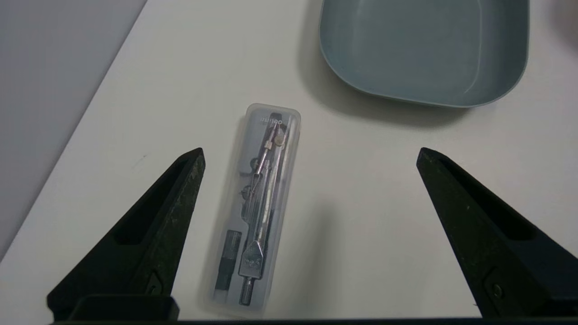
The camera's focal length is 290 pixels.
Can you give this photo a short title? Compass case between gripper fingers
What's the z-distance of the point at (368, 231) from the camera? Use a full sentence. Measured from the camera, the point at (368, 231) is 19.3 cm away.
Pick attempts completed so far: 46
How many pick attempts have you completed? 46 attempts
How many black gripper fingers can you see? I can see two black gripper fingers.
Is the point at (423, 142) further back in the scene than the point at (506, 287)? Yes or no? Yes.
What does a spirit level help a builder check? It helps a builder check whether a surface is perfectly horizontal or vertical.
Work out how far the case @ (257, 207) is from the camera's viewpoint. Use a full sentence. The camera depth at the case @ (257, 207) is 19.3 cm.
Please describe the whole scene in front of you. A clear, narrow case holding a metal drawing compass lies on a white surface between my two black gripper fingers. Beyond it, to the right, is a grey-green container with rounded corners, partly cut off by the top of the view.
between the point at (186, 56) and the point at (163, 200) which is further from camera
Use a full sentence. Between the point at (186, 56) and the point at (163, 200), the greater distance from the camera belongs to the point at (186, 56).
